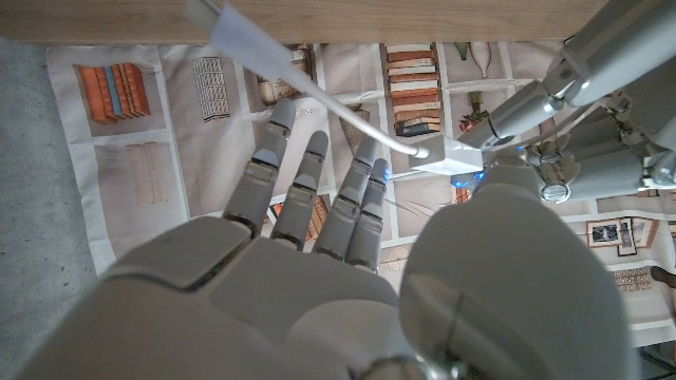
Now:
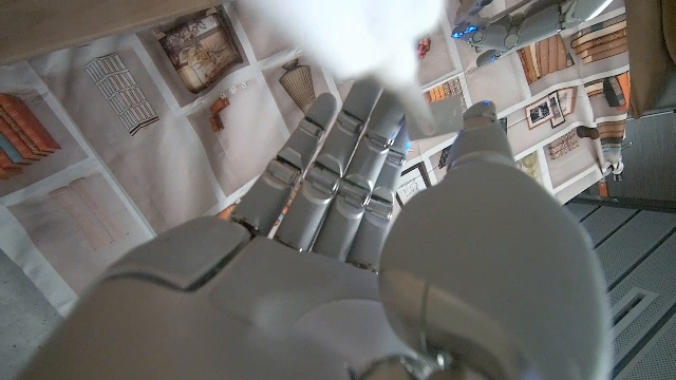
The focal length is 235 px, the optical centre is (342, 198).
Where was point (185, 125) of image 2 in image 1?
[248, 128]
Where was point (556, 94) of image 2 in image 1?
[630, 220]
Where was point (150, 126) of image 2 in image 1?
[221, 119]
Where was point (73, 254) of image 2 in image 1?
[121, 201]
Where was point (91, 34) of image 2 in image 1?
[207, 39]
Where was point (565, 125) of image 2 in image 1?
[636, 258]
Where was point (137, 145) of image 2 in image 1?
[205, 131]
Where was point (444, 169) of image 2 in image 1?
hidden
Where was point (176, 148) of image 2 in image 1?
[234, 144]
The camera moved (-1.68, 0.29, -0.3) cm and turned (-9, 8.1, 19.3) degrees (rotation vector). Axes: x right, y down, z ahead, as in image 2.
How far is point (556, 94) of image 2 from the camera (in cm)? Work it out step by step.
Same point in image 1: (630, 220)
Lens distortion: small, but non-square pixels can throw off triangulation
Estimated depth ~ 75.0 cm
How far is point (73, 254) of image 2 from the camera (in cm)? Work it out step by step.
Same point in image 1: (121, 201)
Lens distortion: small
Corrected for the turn = (121, 201) rotated by (9, -8.1, -19.3) degrees = (63, 252)
Disparity in x = 63 - 73 = -10 px
Pixels from centre = 63 - 342 = -279 px
Depth = (focal length * move right - pixels from centre * move ahead) / disparity = (235 * (-1.68) - (-279) * (-0.3)) / (-10) = (-394.8 - 83.7) / (-10) = -478.5 / (-10) = 47.9 cm
